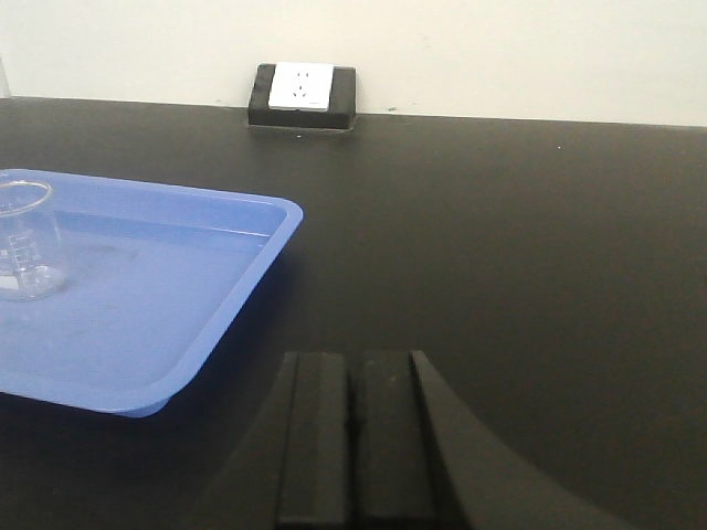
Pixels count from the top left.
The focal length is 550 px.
Of the point at (521, 19) and the point at (307, 347), the one sitting further away is the point at (521, 19).
In this image, the depth of the point at (254, 337) is roughly 37 cm.
From the lens, the point at (25, 264) is about 40 cm away.
Of the two, the point at (460, 17) and the point at (499, 368), the one nearest the camera is the point at (499, 368).
From the lens, the point at (82, 41) is about 84 cm away.
As the crow flies, the point at (521, 19) to the point at (307, 347) is 61 cm.
